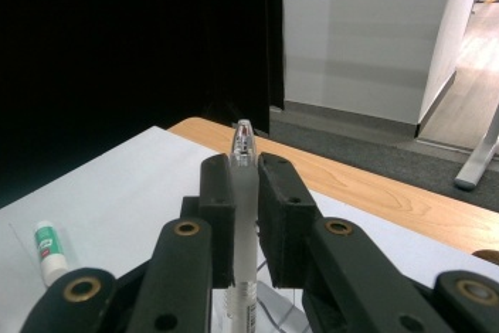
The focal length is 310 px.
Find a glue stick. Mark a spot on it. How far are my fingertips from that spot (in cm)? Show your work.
Where the fingertips would meet: pixel (240, 180), depth ≈ 11.2 cm
Glue stick: pixel (53, 260), depth ≈ 33.7 cm
Ahead = object depth − fingertip depth = 33.7 − 11.2 = 22.5 cm
Right of the fingertips ≈ -18.8 cm
Down from the fingertips ≈ 10.1 cm
Straight-line distance = √(ahead² + right² + down²) = √(22.5² + (-18.8)² + 10.1²) = 31.0 cm
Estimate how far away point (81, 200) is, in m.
0.457
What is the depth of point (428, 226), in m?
0.351
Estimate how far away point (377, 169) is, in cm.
141.8
